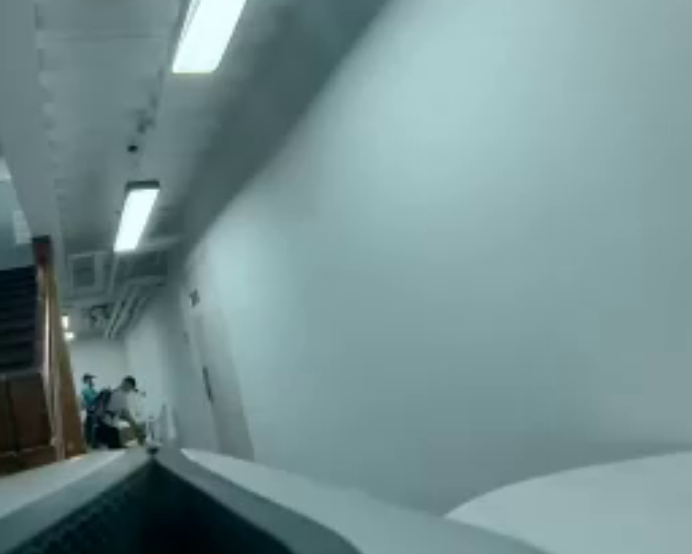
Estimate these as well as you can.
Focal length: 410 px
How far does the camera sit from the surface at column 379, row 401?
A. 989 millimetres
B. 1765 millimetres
B. 1765 millimetres
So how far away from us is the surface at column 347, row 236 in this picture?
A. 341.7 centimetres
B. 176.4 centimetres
B. 176.4 centimetres
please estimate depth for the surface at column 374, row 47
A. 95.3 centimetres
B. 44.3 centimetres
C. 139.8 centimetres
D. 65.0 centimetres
C. 139.8 centimetres
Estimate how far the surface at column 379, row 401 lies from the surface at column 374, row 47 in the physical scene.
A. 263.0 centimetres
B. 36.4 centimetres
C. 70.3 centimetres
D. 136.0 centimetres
D. 136.0 centimetres
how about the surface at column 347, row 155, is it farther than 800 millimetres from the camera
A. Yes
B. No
A. Yes
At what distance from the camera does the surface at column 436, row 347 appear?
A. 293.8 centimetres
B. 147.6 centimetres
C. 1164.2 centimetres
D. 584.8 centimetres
B. 147.6 centimetres
